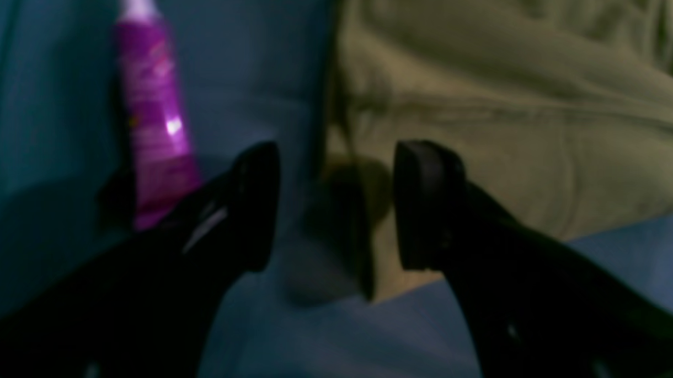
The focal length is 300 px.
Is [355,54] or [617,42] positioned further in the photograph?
[617,42]

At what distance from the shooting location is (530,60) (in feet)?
0.487

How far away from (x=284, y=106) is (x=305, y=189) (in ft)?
0.121

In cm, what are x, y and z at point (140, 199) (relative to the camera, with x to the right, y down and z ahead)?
(-7.0, 0.4, 11.0)

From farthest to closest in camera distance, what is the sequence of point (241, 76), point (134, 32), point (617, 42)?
point (617, 42), point (241, 76), point (134, 32)

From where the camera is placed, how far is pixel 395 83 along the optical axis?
0.131 meters

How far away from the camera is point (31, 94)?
10.7 cm

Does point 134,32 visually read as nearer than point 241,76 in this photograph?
Yes

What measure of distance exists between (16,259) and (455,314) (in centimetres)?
18.6

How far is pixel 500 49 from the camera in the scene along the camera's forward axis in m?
0.146

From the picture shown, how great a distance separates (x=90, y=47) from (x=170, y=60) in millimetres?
26

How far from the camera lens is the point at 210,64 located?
4.76 inches

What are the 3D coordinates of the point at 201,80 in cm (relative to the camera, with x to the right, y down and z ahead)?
(-5.3, -4.3, 12.1)

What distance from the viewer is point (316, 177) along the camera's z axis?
13.3 centimetres

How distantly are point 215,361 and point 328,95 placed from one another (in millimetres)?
122

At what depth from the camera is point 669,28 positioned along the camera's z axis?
6.99 inches

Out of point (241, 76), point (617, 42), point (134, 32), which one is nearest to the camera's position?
point (134, 32)

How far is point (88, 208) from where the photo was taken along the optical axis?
0.113m

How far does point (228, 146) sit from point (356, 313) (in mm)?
94

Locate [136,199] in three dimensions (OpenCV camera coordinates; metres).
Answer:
(-0.073, 0.004, 0.111)

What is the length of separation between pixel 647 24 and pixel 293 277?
0.836 ft

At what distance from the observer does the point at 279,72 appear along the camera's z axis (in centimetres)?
12.7

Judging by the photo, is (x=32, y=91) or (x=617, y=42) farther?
(x=617, y=42)
